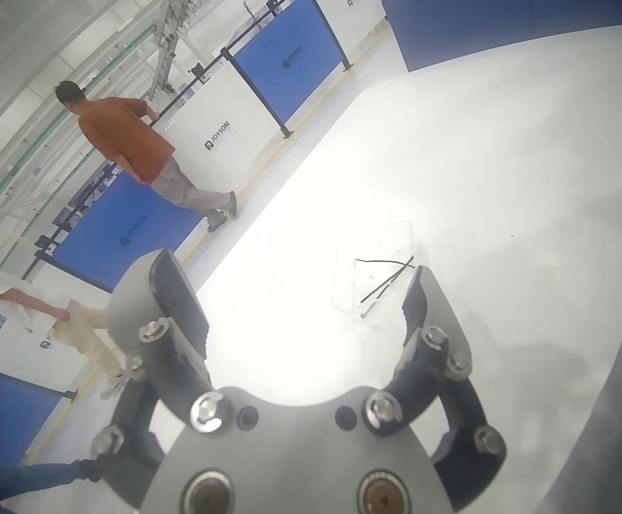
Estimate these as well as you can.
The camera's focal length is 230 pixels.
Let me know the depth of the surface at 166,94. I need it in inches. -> Depth: 167.8 in.
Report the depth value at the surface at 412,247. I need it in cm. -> It's 28.5 cm away.
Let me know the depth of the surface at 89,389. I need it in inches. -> 97.1 in, roughly.
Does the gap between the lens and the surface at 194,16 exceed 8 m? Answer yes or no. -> no
